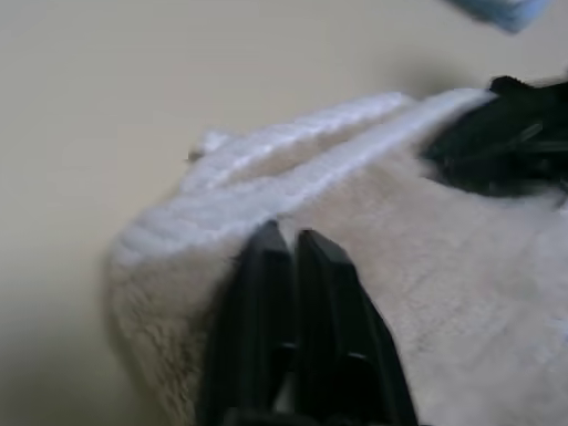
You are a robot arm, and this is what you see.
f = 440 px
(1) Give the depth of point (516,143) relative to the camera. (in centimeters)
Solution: 15.2 centimeters or so.
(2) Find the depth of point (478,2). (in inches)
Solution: Point (478,2) sits about 11.0 inches away.
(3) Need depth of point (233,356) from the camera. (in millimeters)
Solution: I'd say 78 millimeters.
